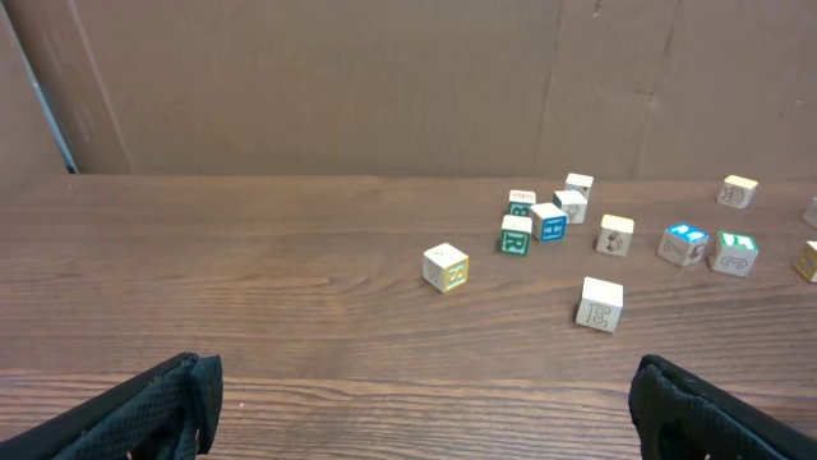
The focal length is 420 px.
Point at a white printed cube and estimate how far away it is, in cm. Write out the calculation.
Pixel: (603, 293)
Edges: (595, 327), (606, 281)
Apparent span = sqrt((606 - 595)^2 + (327 - 281)^2) = 47 px
True span ≈ 3.9 cm
Distance from the camera = focal length * true span / apparent span = 420 * 3.9 / 47 = 34.9 cm
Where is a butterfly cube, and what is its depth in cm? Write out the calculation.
Pixel: (682, 248)
Edges: (675, 264), (690, 227)
Apparent span = sqrt((690 - 675)^2 + (264 - 227)^2) = 40 px
True span ≈ 4.0 cm
Distance from the camera = focal length * true span / apparent span = 420 * 4.0 / 40 = 42.0 cm
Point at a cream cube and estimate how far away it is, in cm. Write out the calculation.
Pixel: (617, 225)
Edges: (610, 253), (620, 217)
Apparent span = sqrt((620 - 610)^2 + (253 - 217)^2) = 37 px
True span ≈ 3.9 cm
Distance from the camera = focal length * true span / apparent span = 420 * 3.9 / 37 = 44.3 cm
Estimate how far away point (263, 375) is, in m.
0.304
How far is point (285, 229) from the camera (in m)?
0.490
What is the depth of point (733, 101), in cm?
55.8
